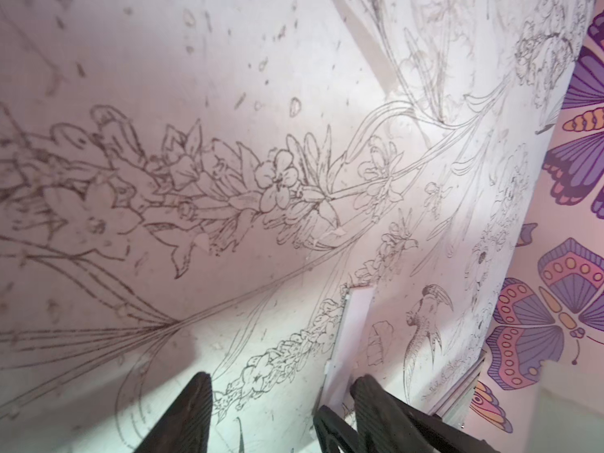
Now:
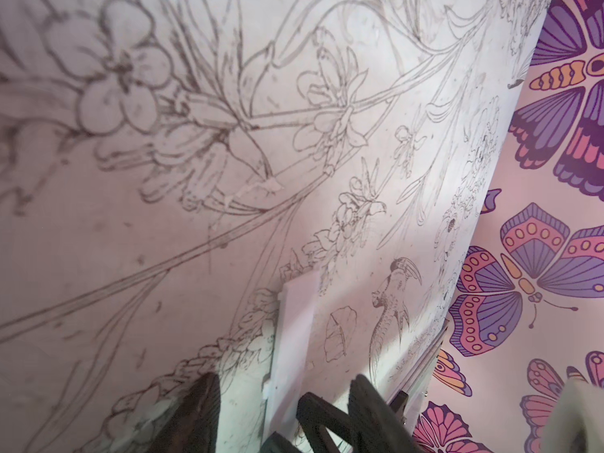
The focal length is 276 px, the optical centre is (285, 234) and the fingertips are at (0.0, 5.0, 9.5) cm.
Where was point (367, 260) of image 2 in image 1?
[402, 285]
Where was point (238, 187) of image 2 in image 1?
[321, 234]
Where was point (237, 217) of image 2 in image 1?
[319, 252]
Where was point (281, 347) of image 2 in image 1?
[337, 344]
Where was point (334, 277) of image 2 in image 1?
[376, 296]
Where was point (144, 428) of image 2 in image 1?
[258, 381]
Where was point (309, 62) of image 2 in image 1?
[365, 156]
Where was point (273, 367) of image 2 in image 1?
[331, 359]
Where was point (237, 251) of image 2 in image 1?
[317, 273]
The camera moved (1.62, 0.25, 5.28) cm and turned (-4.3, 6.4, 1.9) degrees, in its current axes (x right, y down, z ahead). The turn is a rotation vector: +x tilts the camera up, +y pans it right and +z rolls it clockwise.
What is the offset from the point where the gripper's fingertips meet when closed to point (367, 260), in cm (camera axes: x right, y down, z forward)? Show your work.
In image 1: (402, 285)
Lens distortion: small
Corrected for the turn = (402, 285) rotated by (4.3, -6.4, -1.9) degrees = (367, 259)
Shift in y = 259 − 260 = -1 px, too small to triangulate
Estimated depth ≈ 16.4 cm
Right of the camera = (x − centre x) × depth ÷ focal length = (367 − 285) × 16.4 ÷ 276 = 4.9 cm
Down from the camera = (y − centre y) × depth ÷ focal length = (260 − 234) × 16.4 ÷ 276 = 1.5 cm
From the fingertips = (right, down, depth) − fingertips = (4.9, 1.5, 16.4) − (0.0, 5.0, 9.5) = (4.9, -3.5, 6.9) cm
Would the fingertips close on that exact spot? no
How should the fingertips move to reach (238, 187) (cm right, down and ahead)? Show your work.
In image 1: (321, 234)
Lens distortion: small
Corrected for the turn = (321, 234) rotated by (4.3, -6.4, -1.9) degrees = (290, 213)
Shift in x = 290 − 238 = 52 px
Pixels from centre = 290 − 285 = 5 px
Depth = (focal length × move right − pixels from centre × move ahead) ÷ shift = (276 × 1.62 − 5 × 5.28) ÷ 52 = (447.12 − 26.4) ÷ 52 = 420.72 ÷ 52 = 8.1 cm
Right of the camera = (x − centre x) × depth ÷ focal length = (238 − 285) × 8.1 ÷ 276 = -1.4 cm
Down from the camera = (y − centre y) × depth ÷ focal length = (187 − 234) × 8.1 ÷ 276 = -1.4 cm
From the fingertips = (right, down, depth) − fingertips = (-1.4, -1.4, 8.1) − (0.0, 5.0, 9.5) = (-1.4, -6.4, -1.4) cm
Would the fingertips close on that exact spot? no
